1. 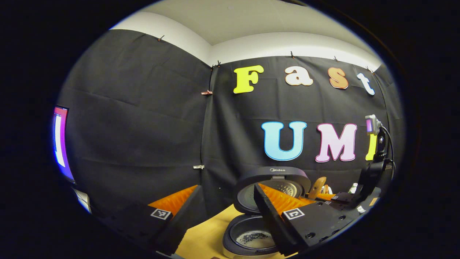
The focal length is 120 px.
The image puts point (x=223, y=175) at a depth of 94 cm.
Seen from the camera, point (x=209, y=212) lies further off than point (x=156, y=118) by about 27 cm.
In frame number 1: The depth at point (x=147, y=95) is 59 cm.
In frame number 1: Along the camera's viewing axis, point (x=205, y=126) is 104 cm out.
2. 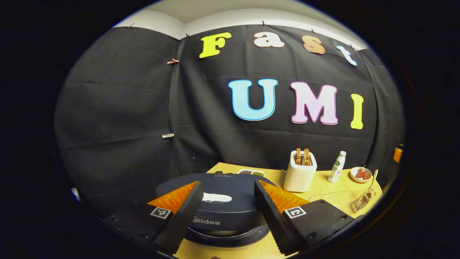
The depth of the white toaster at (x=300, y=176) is 40 cm.
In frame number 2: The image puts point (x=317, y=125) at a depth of 61 cm.
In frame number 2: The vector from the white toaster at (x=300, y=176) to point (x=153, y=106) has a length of 103 cm.
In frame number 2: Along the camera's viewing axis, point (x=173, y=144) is 90 cm out.
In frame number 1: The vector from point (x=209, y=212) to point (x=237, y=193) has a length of 101 cm.
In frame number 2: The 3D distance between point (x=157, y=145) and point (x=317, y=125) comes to 115 cm.
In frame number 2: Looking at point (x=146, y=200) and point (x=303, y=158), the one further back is point (x=146, y=200).
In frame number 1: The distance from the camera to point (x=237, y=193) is 31 cm.
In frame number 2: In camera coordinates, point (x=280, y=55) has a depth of 61 cm.
